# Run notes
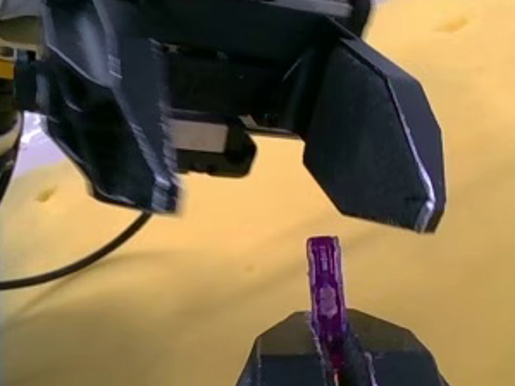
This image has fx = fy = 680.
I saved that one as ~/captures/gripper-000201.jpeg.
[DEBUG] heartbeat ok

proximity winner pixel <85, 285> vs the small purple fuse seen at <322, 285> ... The small purple fuse seen at <322, 285>
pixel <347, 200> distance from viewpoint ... 5.7 inches
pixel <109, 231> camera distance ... 16.2 inches
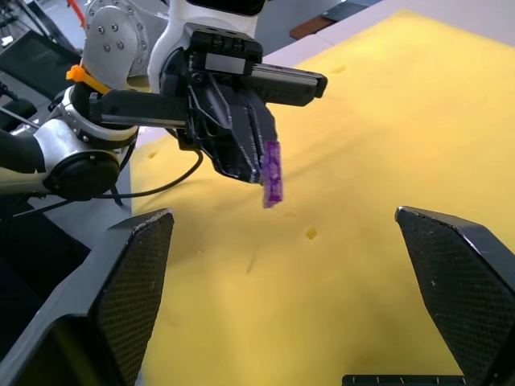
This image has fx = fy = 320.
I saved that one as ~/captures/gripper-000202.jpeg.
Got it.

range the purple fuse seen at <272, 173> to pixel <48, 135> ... 10.8 inches
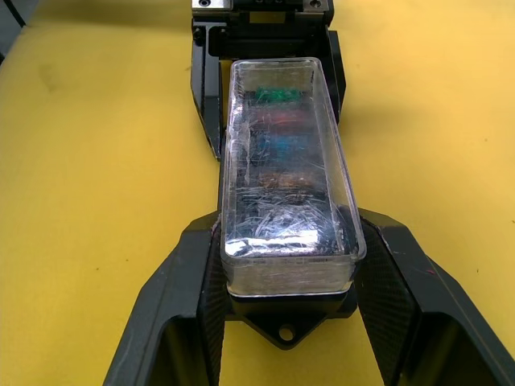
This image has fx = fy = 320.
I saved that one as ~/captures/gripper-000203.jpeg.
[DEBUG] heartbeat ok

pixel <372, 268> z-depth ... 3.1 inches
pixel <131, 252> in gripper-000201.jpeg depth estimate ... 15.5 inches
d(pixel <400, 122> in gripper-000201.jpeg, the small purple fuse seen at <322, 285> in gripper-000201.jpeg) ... 1.7 inches
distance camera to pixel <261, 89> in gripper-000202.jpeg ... 6.4 inches
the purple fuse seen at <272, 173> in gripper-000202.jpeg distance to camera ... 3.9 inches
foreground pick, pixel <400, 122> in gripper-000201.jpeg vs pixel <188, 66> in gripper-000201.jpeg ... Pixel <400, 122> in gripper-000201.jpeg
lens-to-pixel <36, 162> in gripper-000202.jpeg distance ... 11.0 inches
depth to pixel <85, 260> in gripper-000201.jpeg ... 15.5 inches
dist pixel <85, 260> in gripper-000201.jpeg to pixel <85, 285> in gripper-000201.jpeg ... 0.6 inches
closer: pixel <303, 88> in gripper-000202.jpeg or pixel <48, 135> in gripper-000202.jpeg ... Pixel <303, 88> in gripper-000202.jpeg
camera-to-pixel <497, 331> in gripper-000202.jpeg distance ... 2.4 inches
